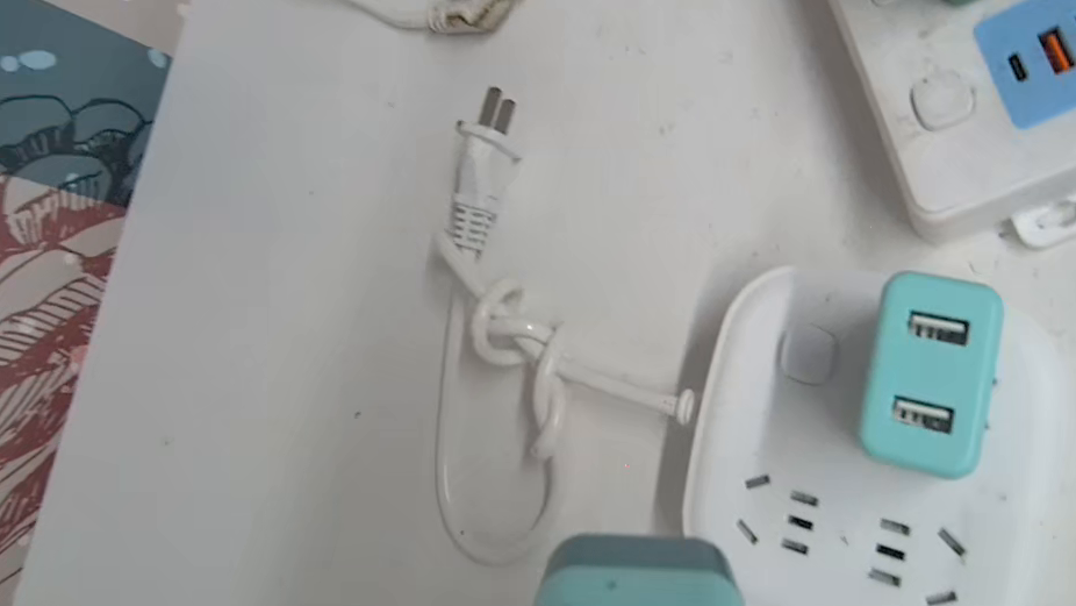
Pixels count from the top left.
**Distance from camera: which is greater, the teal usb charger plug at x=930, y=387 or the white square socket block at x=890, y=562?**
The white square socket block

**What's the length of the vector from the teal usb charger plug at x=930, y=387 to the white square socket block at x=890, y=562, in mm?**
63 millimetres

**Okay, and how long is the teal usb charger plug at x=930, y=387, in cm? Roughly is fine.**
4 centimetres

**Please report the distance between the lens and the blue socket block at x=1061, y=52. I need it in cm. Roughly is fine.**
22 centimetres

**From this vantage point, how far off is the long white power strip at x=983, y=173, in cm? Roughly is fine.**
22 centimetres

